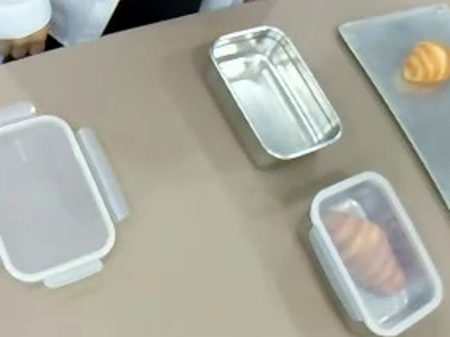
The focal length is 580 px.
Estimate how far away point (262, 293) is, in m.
0.671
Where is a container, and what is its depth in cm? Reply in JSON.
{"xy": [275, 104], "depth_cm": 76.7}
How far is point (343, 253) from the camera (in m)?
0.689
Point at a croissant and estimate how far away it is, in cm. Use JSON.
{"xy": [363, 245], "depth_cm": 68.3}
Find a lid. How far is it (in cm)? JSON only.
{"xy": [37, 192], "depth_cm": 63.9}
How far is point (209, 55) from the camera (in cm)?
70.0
